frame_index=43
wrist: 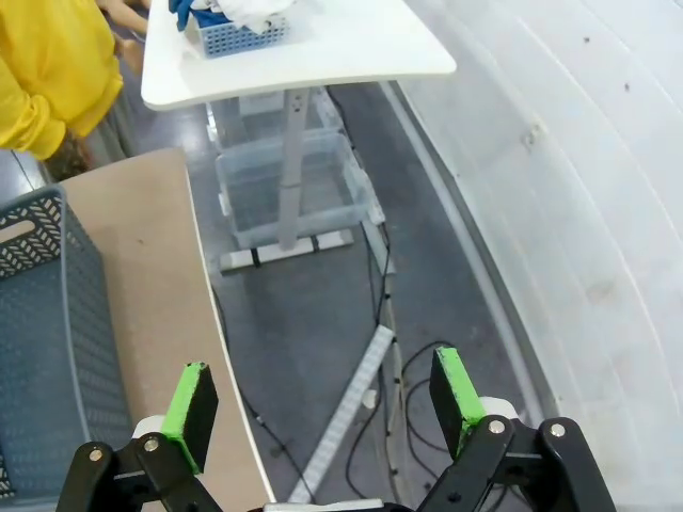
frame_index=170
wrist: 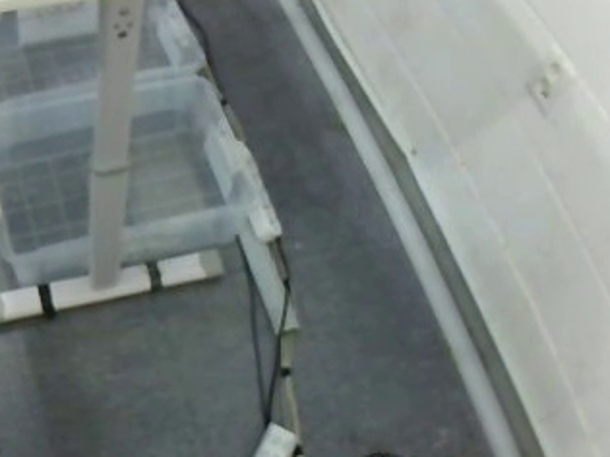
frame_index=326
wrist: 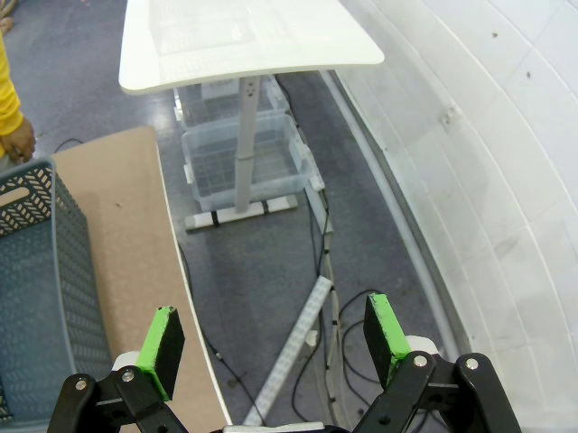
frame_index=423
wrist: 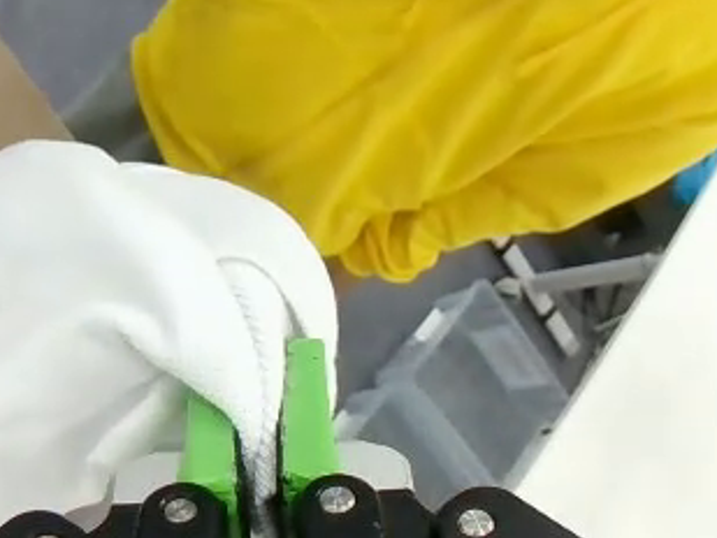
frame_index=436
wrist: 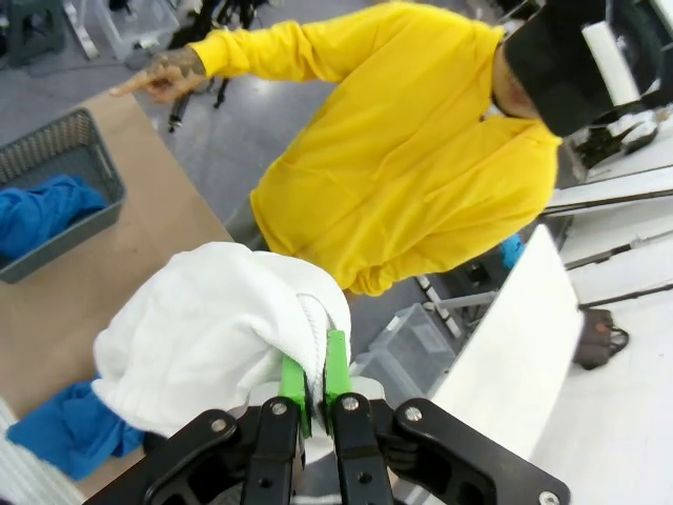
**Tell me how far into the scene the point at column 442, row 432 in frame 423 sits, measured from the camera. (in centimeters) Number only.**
197.2

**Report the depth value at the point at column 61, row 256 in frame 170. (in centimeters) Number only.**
130.9

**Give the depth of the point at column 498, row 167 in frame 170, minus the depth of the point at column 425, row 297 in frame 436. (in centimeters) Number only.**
-91.3

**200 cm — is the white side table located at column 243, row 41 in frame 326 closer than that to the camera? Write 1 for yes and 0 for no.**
1

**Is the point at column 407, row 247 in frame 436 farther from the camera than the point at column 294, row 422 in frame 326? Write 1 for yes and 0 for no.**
0

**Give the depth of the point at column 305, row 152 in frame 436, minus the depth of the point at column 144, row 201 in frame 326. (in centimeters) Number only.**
29.1

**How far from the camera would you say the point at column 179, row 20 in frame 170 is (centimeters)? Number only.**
168.0

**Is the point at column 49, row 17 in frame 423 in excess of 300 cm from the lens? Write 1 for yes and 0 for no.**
0

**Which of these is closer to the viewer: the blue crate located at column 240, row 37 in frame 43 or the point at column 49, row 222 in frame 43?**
point at column 49, row 222 in frame 43

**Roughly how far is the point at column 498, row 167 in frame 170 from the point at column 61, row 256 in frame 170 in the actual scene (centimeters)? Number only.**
87.8

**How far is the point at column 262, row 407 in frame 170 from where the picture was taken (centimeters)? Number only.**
135.3

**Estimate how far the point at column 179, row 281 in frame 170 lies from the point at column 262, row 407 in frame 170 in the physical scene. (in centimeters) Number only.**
30.8

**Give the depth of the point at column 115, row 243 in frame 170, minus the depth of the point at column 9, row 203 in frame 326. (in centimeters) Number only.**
89.7

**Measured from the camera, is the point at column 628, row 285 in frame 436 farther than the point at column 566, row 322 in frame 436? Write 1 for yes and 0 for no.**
1

